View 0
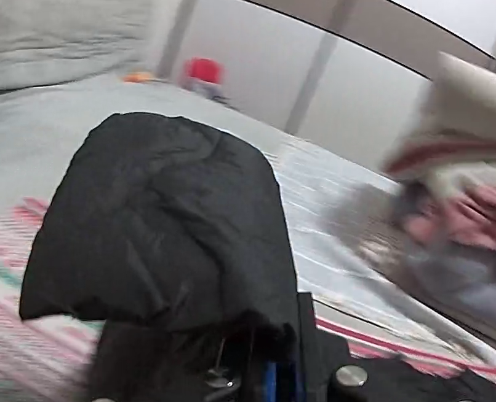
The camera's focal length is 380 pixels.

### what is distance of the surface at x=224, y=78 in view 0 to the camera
Depth: 1.96 m.

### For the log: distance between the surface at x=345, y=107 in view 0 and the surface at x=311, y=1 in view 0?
Roughly 0.61 m in a straight line.

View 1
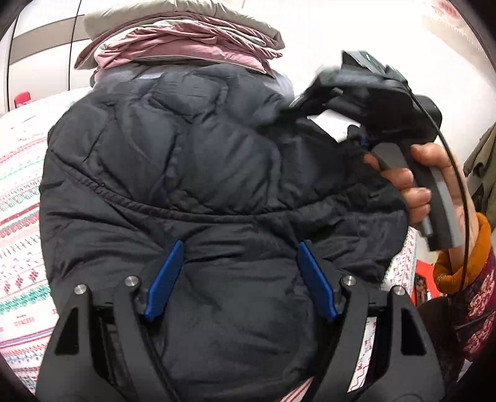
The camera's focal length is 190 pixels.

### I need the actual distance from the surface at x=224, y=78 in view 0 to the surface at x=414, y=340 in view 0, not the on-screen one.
It comes to 1.74 m.

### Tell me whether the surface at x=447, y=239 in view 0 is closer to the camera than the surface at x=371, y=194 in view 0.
yes

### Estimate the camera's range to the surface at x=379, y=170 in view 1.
0.15 m from the camera.

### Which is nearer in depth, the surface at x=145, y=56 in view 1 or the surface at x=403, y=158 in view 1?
the surface at x=403, y=158 in view 1

